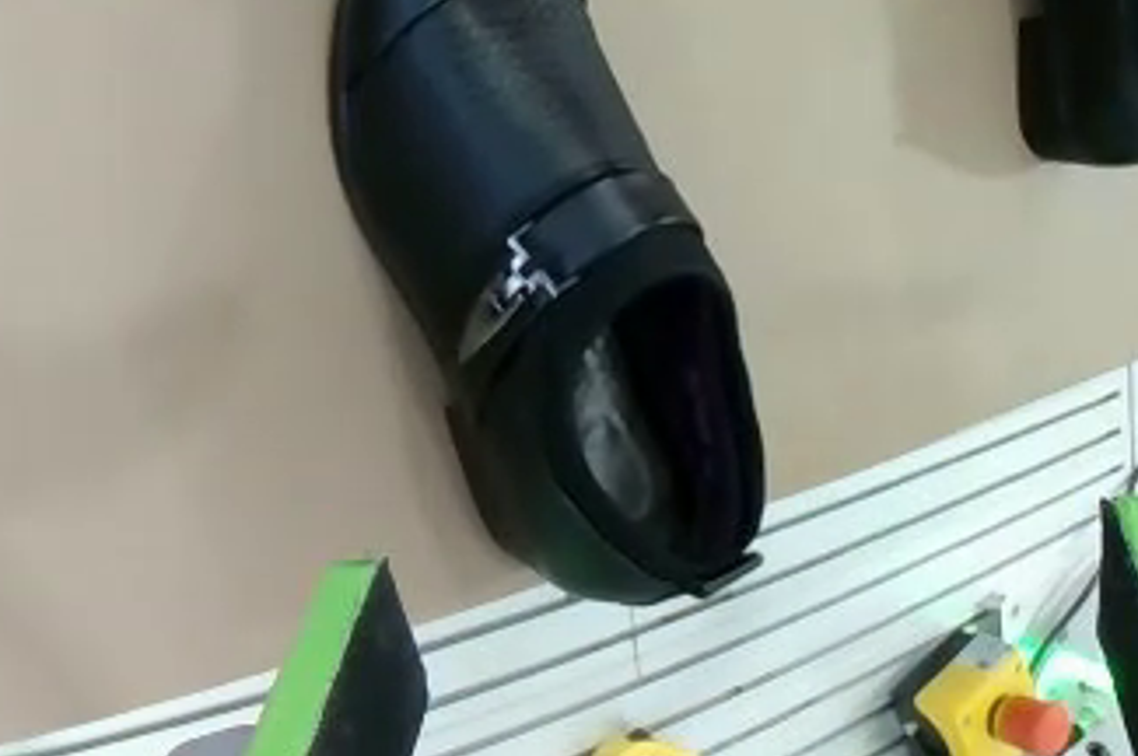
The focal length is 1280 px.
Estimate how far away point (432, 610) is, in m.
0.431
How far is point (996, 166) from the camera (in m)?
0.636
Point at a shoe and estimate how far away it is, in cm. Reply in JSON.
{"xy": [558, 278], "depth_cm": 36.9}
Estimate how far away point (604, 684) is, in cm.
64.5
